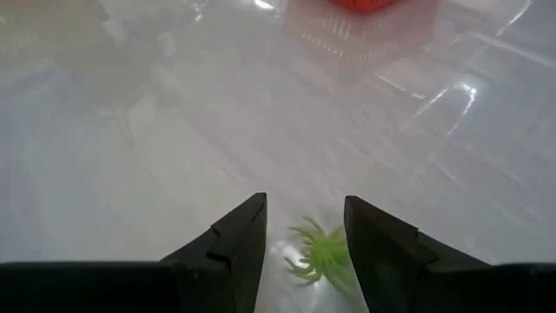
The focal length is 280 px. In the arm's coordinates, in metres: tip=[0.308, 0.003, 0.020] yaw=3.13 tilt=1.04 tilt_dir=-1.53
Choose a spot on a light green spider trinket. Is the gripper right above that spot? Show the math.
Light green spider trinket: at (324, 258)
Spot straight below the gripper: (310, 227)
Gap right in the image ≈ 0.005 m
Gap up in the image ≈ -0.013 m
Image right, in the arm's axes = (cos(yaw), sin(yaw)) = (cos(3.13), sin(3.13)) = (-1.000, 0.012)
Image up, in the arm's axes = (-sin(yaw), cos(yaw)) = (-0.012, -1.000)
Move = gap right × image right + gap up × image up = 0.005 × (-1.000, 0.012) + (-0.013) × (-0.012, -1.000) = (-0.005, 0.013) m
Goal = tip + move = (0.308, 0.003) + (-0.005, 0.013) = (0.303, 0.016) m
Distance to move = √((-0.005)² + 0.013²) = 0.014 m
Lined up (within 0.02 m)? 0.014 < 0.02, so yes
